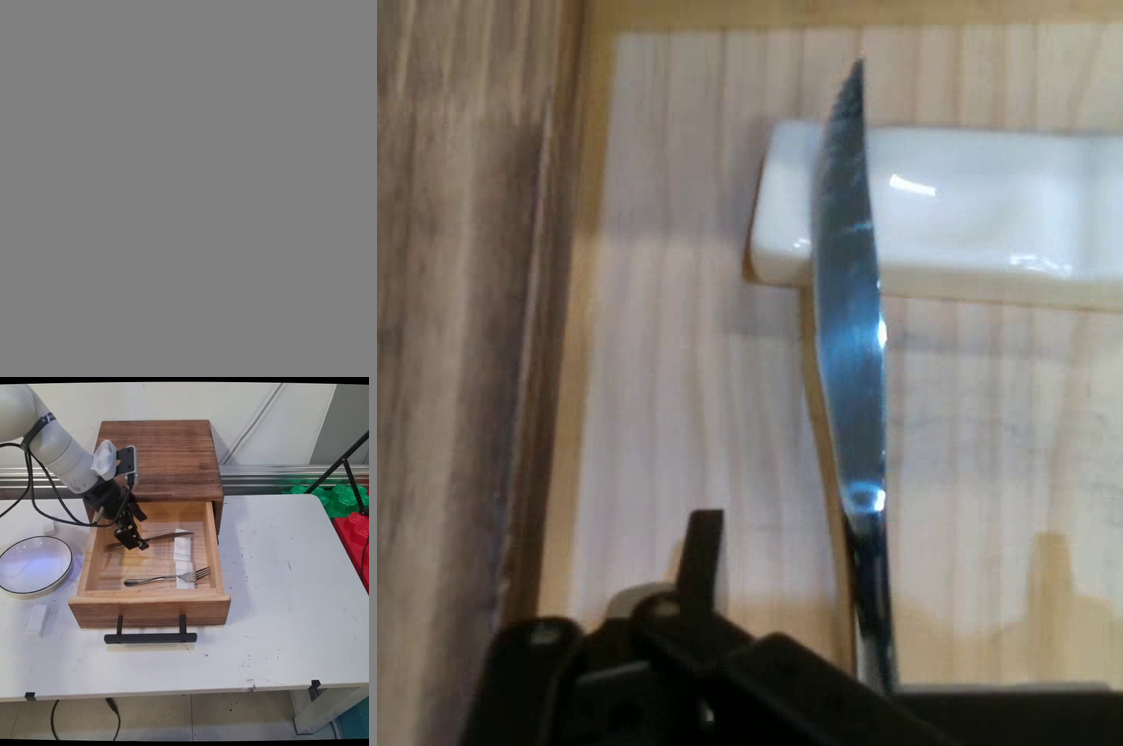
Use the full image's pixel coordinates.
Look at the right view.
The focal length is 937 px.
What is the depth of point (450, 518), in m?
0.147
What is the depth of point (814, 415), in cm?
25.4
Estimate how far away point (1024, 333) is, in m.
0.250
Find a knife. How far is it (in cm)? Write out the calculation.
Location: (852, 387)
Edges: (820, 379), (883, 375)
Size in pixels = sqrt((883 - 820)**2 + (379 - 375)**2) = 63 px
Physical size ~ 1.5 cm
Distance = focal length * physical size / size in pixels = 937 * 1.5 / 63 = 22.3 cm
